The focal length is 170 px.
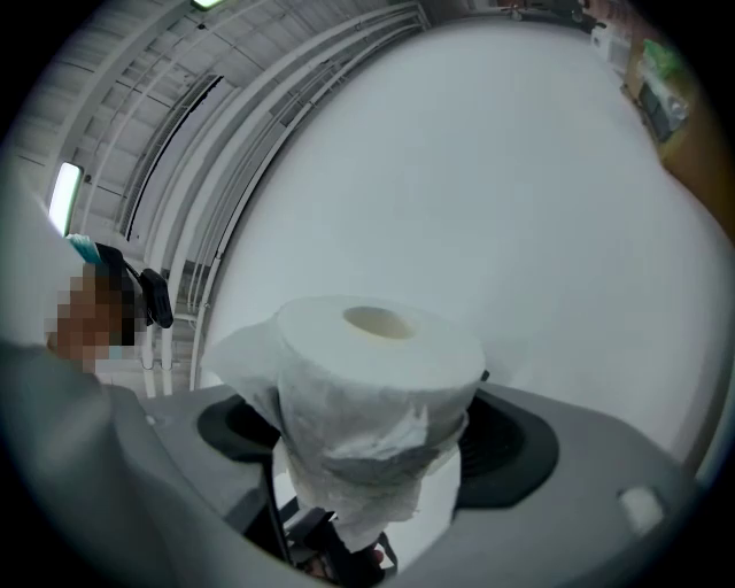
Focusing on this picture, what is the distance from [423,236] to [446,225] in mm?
56

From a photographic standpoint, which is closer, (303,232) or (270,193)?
(303,232)

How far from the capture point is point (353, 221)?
1.618 feet

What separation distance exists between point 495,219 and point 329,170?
674 millimetres

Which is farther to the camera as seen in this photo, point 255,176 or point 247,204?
point 247,204

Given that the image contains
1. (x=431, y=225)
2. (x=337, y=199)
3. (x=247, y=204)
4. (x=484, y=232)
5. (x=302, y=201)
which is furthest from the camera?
(x=247, y=204)

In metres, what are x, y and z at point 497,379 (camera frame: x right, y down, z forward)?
(0.220, 0.147, 0.242)

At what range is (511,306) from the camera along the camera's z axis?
257 mm

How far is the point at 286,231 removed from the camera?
699 mm

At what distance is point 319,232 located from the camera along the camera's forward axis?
22.26 inches

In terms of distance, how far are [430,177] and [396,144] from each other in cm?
23.5

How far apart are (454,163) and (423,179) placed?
3.70 inches

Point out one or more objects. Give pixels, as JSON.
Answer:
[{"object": "new toilet paper roll", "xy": [378, 361]}]

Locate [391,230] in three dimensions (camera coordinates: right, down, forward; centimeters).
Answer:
(5.2, -16.1, 41.7)

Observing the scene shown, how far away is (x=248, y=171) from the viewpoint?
105.2cm

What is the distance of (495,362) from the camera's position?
251mm

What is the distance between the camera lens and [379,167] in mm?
492

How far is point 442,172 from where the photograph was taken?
37.4 centimetres
